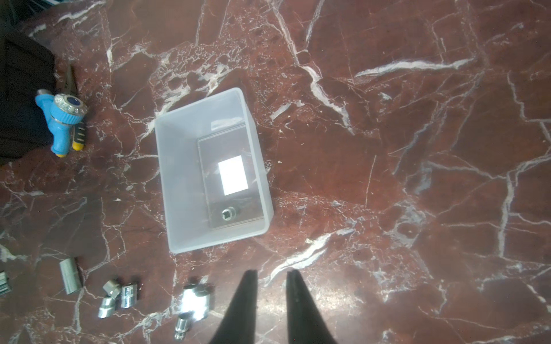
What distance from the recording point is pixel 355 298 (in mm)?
224

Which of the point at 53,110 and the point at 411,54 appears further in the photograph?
the point at 53,110

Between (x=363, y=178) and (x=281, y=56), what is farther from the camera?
(x=281, y=56)

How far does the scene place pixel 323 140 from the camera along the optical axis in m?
0.25

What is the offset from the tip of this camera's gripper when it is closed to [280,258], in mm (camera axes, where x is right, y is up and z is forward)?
(12, -55, 151)

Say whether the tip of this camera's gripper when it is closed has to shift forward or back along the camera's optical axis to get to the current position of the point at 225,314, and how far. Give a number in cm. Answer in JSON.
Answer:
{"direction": "back", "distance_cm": 2.9}

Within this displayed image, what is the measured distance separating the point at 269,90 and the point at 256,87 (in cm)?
2.1

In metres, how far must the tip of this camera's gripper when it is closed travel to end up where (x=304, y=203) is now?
0.16

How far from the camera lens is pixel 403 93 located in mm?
241

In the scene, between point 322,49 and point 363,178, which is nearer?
point 363,178

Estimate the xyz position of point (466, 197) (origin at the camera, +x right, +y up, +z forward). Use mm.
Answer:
(217, -29, 214)

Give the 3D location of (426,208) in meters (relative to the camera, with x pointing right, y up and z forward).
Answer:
(0.178, -0.041, 0.221)

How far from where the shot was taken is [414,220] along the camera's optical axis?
22.2 cm

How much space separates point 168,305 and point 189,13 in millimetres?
426

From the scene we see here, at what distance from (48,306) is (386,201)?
529mm

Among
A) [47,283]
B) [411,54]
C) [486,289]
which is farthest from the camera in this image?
[47,283]

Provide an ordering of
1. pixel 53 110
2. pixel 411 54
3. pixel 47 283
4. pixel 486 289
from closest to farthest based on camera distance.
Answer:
1. pixel 486 289
2. pixel 411 54
3. pixel 53 110
4. pixel 47 283

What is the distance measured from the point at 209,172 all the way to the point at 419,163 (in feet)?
0.88

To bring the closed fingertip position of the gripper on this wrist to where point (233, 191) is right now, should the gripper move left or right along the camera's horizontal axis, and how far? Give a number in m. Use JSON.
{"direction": "left", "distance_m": 0.052}

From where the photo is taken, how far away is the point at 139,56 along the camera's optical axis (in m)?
0.34

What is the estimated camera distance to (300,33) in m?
0.28

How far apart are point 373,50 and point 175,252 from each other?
1.085ft

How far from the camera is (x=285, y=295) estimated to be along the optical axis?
9.43 inches

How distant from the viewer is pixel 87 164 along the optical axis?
33.1cm

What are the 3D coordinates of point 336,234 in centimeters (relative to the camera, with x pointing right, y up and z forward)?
(8.0, -7.4, 23.7)

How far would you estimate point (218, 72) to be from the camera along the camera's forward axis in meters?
0.30

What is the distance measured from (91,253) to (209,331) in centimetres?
22.3
